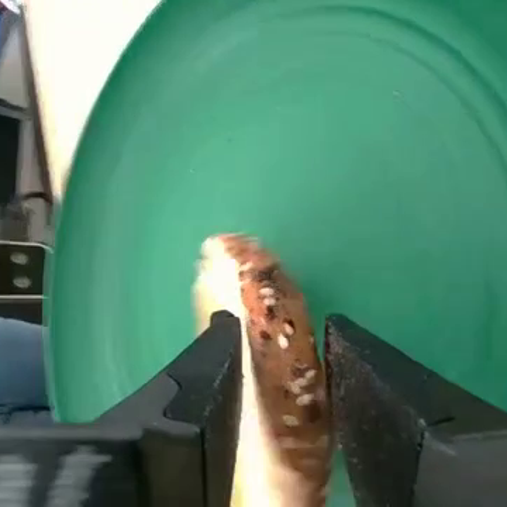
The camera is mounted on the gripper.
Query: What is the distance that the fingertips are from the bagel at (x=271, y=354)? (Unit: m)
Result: 0.013
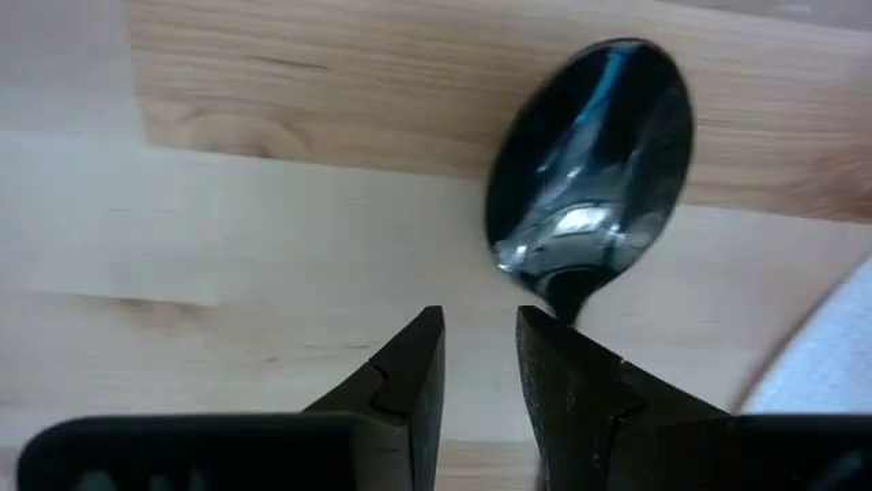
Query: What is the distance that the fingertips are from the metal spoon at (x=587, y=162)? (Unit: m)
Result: 0.046
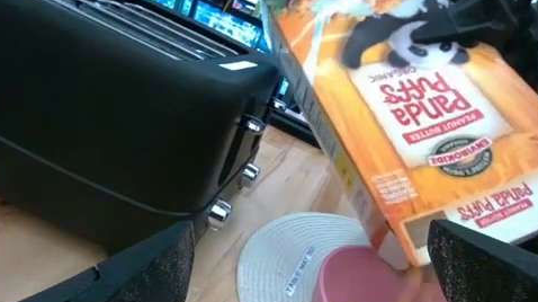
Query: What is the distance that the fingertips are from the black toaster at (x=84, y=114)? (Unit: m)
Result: 0.205
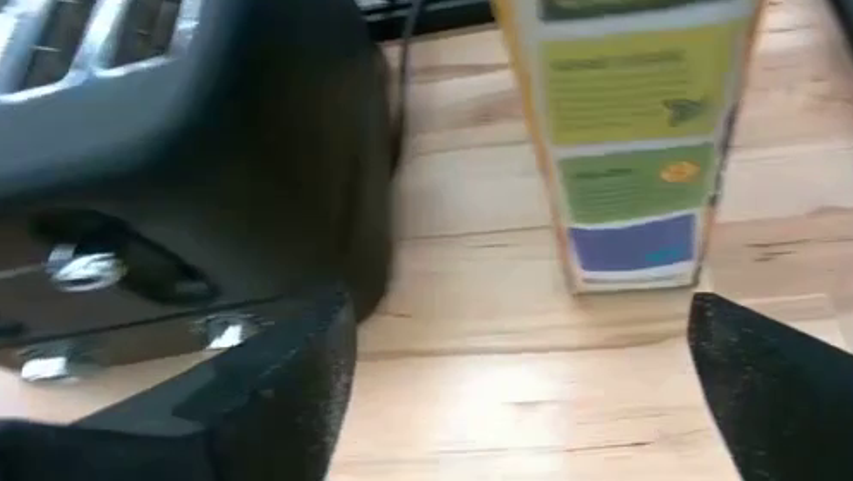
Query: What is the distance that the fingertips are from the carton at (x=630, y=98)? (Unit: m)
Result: 0.093
